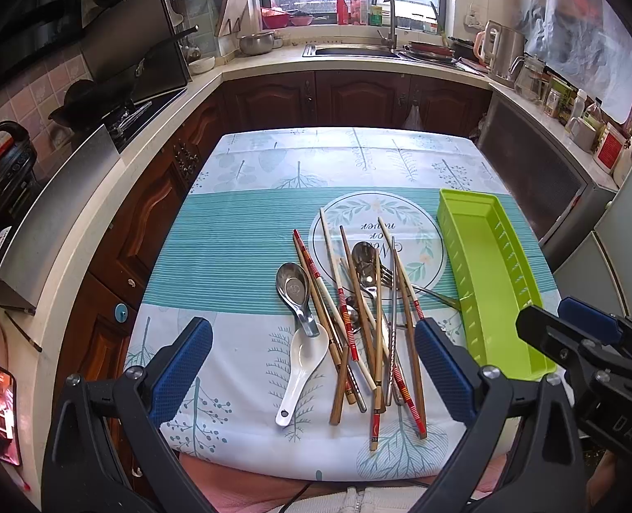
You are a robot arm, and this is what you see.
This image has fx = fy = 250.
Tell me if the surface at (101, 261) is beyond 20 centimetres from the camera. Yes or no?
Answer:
Yes.
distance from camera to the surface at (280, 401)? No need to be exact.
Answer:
The surface at (280, 401) sits about 24 centimetres away.
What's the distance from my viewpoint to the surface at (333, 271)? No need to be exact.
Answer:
Close to 33 centimetres.
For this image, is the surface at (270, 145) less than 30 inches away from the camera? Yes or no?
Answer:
Yes.
